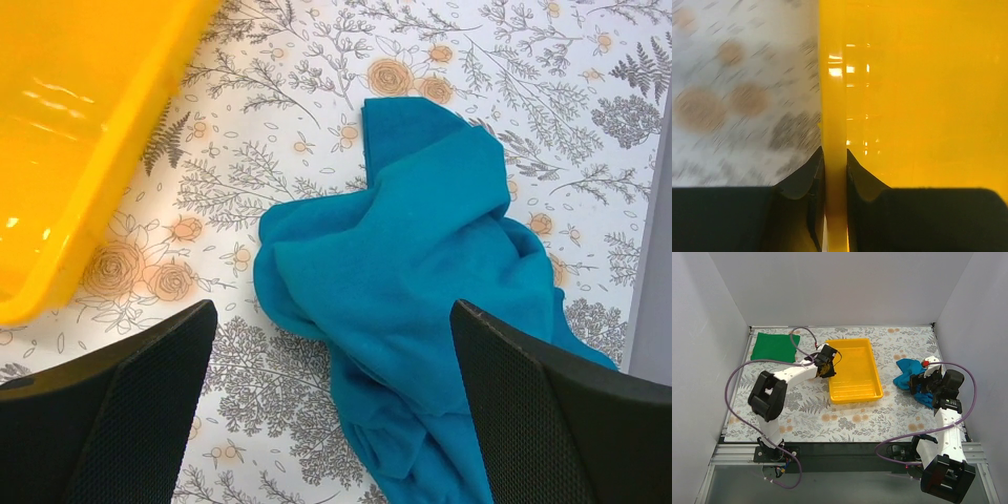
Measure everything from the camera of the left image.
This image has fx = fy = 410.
Q: The teal shirt at 420,232 — depth?
A: 3.9 inches
B: 8.0 inches
A: B: 8.0 inches
Q: Is my end effector aligned on the teal shirt at 420,232 inside 1 inch?
A: Yes
B: No
A: B: No
